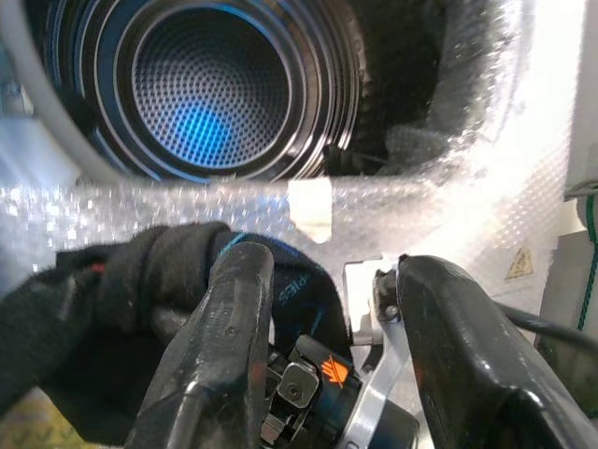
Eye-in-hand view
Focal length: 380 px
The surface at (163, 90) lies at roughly 734mm from the camera.
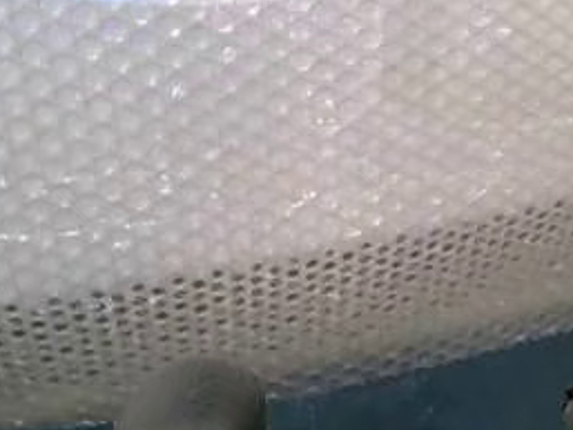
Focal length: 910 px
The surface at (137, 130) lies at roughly 320mm from the camera.
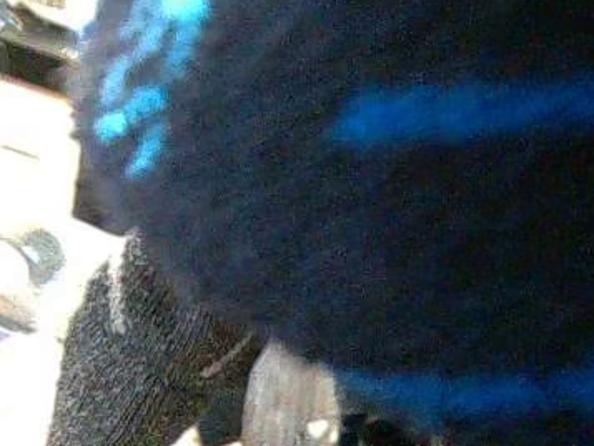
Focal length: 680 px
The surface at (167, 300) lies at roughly 74mm from the camera.
